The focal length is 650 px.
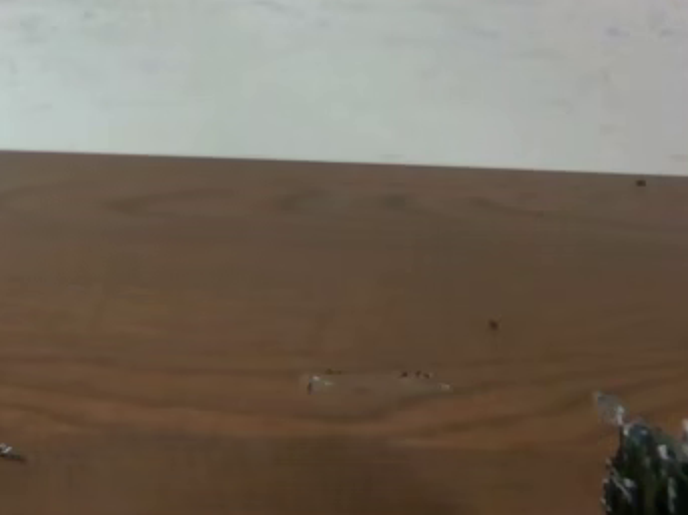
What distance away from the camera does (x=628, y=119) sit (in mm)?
622

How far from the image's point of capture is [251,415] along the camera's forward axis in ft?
1.09

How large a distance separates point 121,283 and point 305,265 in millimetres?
128

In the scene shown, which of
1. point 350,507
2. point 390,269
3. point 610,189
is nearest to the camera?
point 350,507

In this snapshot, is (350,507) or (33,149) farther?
(33,149)

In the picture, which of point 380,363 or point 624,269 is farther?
point 624,269

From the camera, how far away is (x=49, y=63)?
0.55 m

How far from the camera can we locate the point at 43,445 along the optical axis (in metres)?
0.30

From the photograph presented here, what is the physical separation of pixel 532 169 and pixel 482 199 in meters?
0.09

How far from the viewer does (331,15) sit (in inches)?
21.73

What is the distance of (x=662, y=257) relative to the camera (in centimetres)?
52.0

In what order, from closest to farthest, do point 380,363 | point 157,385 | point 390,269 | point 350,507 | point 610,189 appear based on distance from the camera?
point 350,507, point 157,385, point 380,363, point 390,269, point 610,189

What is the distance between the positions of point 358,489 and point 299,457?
32mm

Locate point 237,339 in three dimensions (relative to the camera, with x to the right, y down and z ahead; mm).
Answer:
(-64, 49, 382)

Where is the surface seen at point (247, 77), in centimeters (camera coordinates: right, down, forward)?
(-8.6, -16.0, 57.1)

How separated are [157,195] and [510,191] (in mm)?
310

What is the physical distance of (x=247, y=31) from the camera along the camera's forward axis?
552 millimetres

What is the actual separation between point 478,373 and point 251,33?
34.8 cm

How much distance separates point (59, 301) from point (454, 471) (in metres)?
0.26

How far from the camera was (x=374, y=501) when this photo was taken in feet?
0.97

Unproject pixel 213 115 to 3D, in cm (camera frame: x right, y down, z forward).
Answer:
(-12.0, -13.0, 58.5)

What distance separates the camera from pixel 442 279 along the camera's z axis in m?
0.46

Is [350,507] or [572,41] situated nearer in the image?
[350,507]
